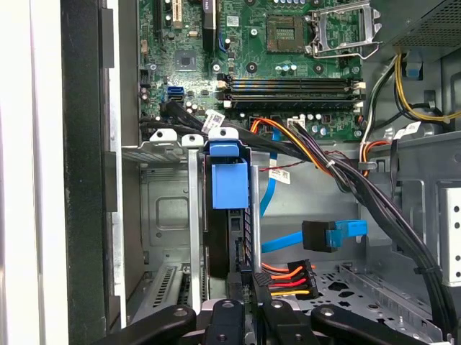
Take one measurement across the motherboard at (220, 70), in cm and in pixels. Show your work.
Real size: about 24.5 cm
Edges: (140, 70), (361, 70)
Apparent size = 361 - 140 = 221 px
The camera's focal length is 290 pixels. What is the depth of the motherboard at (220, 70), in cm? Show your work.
Depth = focal length * real size / apparent size = 290 * 24.5 / 221 = 32.1 cm
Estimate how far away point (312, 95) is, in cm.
31.2
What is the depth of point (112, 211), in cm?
15.1
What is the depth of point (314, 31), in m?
0.32
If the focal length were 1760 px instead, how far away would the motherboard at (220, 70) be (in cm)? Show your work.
Depth = focal length * real size / apparent size = 1760 * 24.5 / 221 = 195.1 cm
